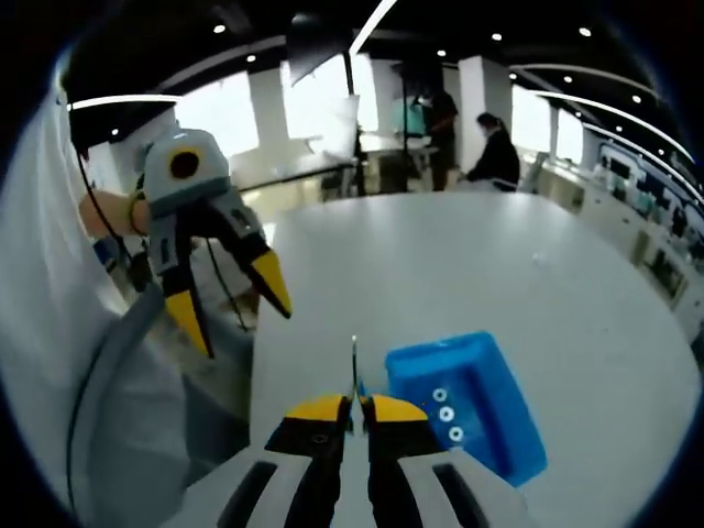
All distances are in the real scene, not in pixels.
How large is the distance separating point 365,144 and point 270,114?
226.5 centimetres

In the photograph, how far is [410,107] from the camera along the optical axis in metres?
1.402

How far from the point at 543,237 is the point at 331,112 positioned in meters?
0.889

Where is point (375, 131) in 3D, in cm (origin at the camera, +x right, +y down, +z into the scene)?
(35.7, -257.8, 342.2)

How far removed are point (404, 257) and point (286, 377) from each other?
1.004 ft

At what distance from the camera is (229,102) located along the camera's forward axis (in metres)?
2.688

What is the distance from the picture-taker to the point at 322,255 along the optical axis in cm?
47.3

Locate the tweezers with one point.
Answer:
(355, 369)

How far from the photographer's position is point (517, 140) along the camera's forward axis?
2.920 meters

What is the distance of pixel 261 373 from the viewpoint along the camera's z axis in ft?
0.874

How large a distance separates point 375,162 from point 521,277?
2619mm

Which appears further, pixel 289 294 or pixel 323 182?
pixel 323 182

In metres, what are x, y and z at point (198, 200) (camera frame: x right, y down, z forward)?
(-0.133, -0.068, 0.158)

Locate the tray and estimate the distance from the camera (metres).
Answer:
[472,407], 0.208 metres

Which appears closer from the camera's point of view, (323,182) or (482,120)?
(482,120)

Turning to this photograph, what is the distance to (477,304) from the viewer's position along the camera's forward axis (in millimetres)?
334

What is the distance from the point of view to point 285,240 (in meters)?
0.543

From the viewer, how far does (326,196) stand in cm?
219.5

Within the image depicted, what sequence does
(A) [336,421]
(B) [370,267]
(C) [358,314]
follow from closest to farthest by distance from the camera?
(A) [336,421] < (C) [358,314] < (B) [370,267]
